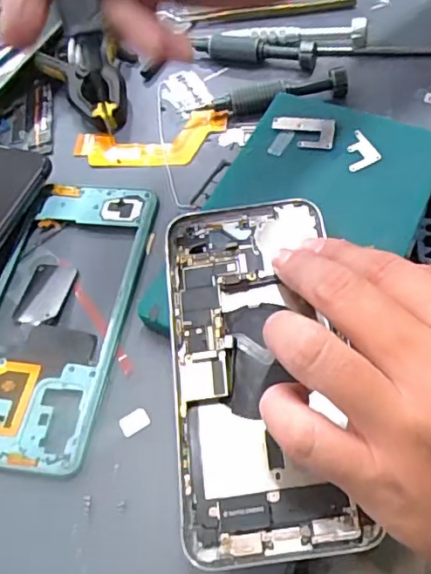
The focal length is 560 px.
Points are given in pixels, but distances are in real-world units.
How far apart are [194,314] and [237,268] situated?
0.031m

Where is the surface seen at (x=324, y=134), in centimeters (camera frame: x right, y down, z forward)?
(6.2, -8.6, 31.1)

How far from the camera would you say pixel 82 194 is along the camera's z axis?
0.337 metres

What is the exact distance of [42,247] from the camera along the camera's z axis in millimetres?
327

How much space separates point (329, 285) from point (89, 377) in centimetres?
13.1

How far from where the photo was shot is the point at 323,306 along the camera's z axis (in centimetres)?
20.7

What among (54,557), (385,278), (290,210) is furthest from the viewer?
(290,210)

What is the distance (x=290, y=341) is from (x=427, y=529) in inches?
3.15

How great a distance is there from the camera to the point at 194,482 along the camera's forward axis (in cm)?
23.1

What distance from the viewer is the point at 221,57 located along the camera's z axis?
1.247ft

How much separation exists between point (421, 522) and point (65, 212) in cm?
24.5

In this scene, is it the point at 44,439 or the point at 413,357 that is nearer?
the point at 413,357

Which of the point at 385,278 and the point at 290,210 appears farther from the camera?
the point at 290,210

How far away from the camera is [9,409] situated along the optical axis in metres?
0.273

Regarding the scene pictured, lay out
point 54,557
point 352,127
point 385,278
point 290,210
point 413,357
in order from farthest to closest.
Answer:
point 352,127 > point 290,210 > point 54,557 > point 385,278 > point 413,357

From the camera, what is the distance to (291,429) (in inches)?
7.52

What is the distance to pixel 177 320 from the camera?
26.2cm

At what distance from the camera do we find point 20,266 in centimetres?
32.4

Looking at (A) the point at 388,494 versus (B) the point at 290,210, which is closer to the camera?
(A) the point at 388,494

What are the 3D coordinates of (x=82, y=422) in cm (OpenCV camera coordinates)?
(-6.1, 6.2, 26.6)

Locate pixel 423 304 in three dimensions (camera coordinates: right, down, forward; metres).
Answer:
(0.075, 0.006, 0.199)

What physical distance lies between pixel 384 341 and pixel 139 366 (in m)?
0.128

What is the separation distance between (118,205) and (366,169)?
14.2 cm
